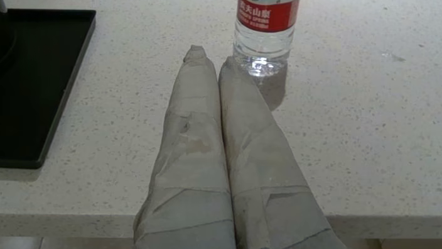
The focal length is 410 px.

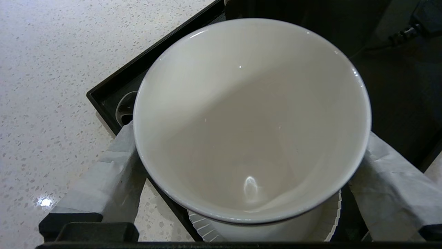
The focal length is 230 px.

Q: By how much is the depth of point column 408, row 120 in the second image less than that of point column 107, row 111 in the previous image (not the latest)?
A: 20.4 cm
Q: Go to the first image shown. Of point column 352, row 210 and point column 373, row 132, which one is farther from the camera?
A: point column 373, row 132
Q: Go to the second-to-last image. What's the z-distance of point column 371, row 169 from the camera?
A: ~37.6 cm
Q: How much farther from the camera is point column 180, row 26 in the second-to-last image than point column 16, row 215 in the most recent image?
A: 29.5 cm
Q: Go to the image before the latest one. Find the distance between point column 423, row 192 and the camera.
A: ~36.5 cm
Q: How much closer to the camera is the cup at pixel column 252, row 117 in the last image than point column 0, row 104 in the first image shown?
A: 24.4 cm
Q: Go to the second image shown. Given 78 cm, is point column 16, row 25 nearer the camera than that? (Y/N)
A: Y
